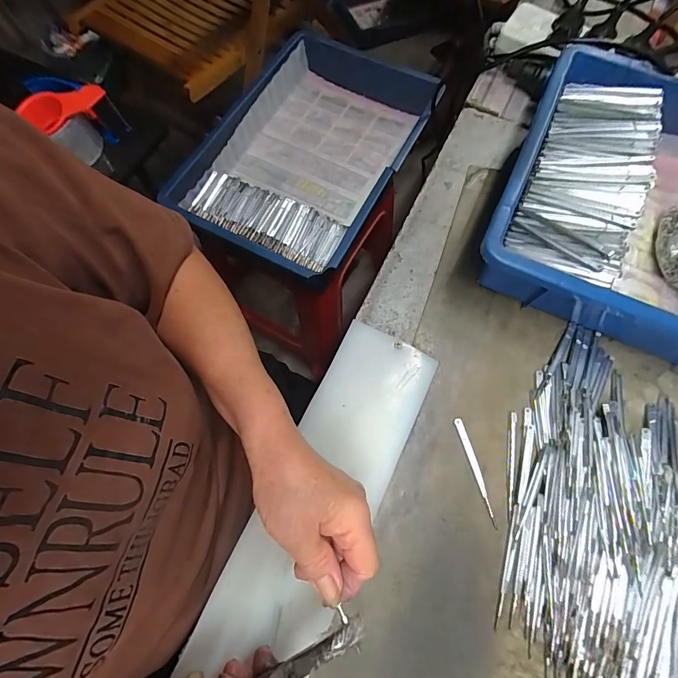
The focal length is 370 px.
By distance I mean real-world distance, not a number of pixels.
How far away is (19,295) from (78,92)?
0.54 meters

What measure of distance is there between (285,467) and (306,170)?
0.53 m

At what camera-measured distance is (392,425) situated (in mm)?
340

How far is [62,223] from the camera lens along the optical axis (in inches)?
7.48

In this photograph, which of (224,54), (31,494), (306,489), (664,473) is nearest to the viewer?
(31,494)

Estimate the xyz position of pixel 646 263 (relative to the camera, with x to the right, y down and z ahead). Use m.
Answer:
(0.316, -0.078, 0.386)

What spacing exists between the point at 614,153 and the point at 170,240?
395mm

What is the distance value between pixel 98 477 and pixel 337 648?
0.548 ft

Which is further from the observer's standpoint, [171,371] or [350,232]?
[350,232]

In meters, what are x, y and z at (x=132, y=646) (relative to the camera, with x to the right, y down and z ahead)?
(-0.130, 0.194, 0.232)

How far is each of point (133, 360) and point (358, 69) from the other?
647 millimetres

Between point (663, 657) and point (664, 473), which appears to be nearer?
point (663, 657)

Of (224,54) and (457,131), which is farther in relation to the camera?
(224,54)

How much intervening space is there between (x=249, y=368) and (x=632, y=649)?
1.137ft

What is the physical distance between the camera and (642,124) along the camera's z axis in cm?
33.5

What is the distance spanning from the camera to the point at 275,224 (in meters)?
0.54

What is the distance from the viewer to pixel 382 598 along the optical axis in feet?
1.01

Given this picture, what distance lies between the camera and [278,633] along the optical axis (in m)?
0.28

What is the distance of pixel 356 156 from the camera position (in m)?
0.62

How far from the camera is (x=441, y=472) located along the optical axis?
13.20 inches

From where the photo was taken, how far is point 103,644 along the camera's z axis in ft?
0.68

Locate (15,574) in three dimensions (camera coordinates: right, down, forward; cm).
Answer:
(-14.7, 10.7, 16.5)

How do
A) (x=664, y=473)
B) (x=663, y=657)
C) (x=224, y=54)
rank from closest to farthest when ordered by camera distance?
(x=663, y=657) < (x=664, y=473) < (x=224, y=54)
